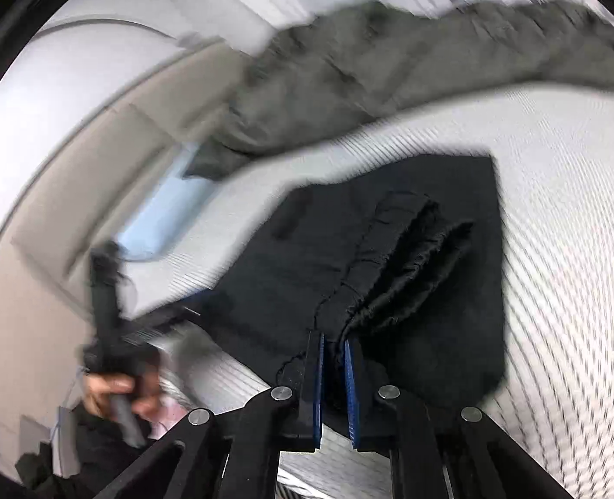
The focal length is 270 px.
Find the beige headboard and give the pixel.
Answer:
(80,184)

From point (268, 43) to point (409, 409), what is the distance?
3.380ft

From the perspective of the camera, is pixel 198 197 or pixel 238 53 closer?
pixel 198 197

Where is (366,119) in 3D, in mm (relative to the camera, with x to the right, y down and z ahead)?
(111, -259, 481)

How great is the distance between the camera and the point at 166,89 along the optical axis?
3.977 ft

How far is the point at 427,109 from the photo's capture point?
1.342 feet

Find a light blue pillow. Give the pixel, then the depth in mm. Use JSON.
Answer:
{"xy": [163, 223], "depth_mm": 787}

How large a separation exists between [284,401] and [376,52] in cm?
65.0

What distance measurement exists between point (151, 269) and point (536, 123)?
3.094ft

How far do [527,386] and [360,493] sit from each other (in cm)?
11.9

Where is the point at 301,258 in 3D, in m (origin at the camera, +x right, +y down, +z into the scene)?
(-0.005, 0.009, 0.272)

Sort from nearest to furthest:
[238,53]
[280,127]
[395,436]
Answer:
[395,436], [280,127], [238,53]

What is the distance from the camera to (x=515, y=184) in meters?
0.197

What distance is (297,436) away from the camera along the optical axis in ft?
0.202

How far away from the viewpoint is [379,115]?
1.516 feet

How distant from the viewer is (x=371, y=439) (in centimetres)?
5.9

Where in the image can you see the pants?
(407, 271)

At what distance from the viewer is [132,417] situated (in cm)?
18.1

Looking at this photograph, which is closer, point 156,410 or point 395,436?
point 395,436

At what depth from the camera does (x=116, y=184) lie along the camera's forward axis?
3.519 feet
